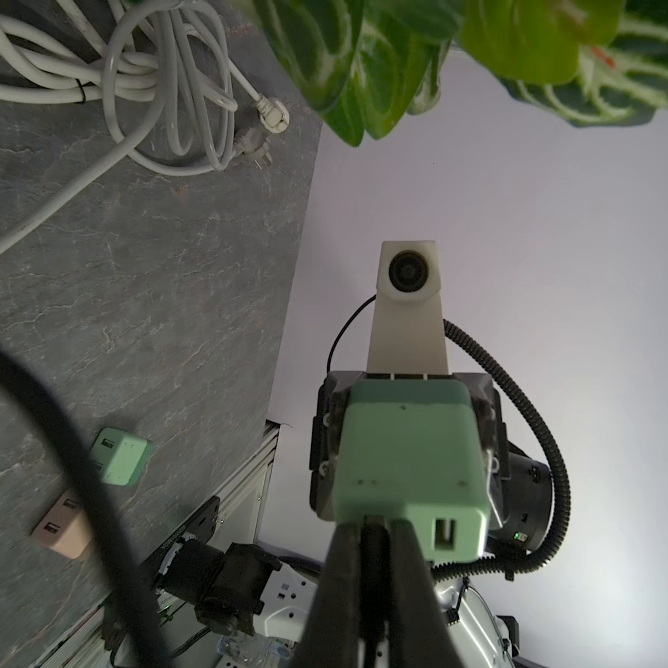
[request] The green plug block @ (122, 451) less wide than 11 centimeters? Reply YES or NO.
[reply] YES
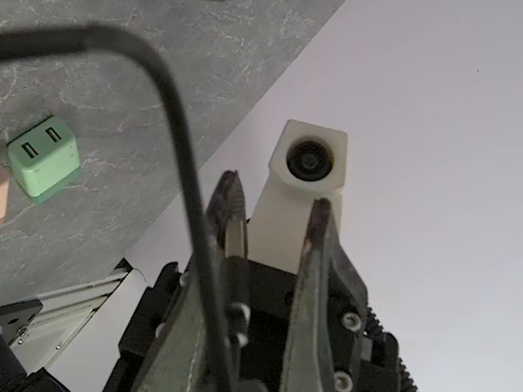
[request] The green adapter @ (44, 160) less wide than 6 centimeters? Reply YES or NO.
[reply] YES
